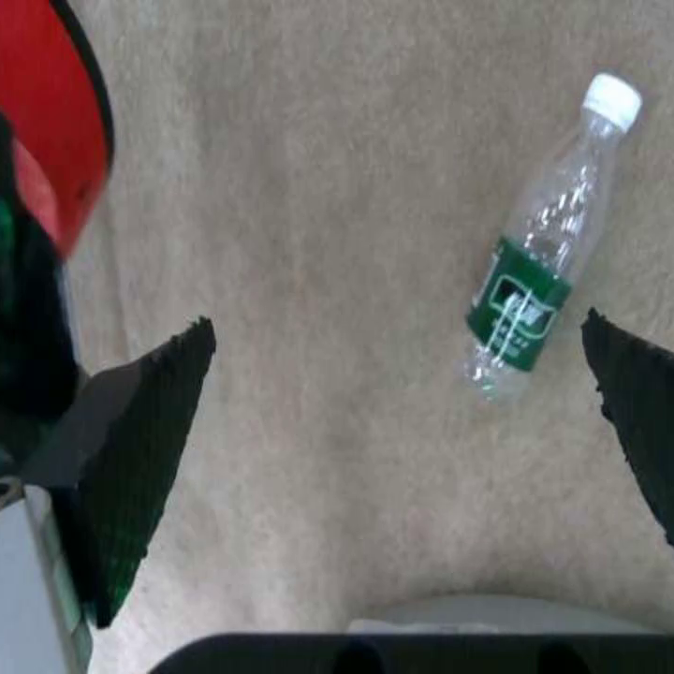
What is the distance between the camera and the bottle? [centimetres] Answer: Around 31.0 cm.
Hey, how wide's the bottle? [centimetres] Answer: Something like 6.0 cm.
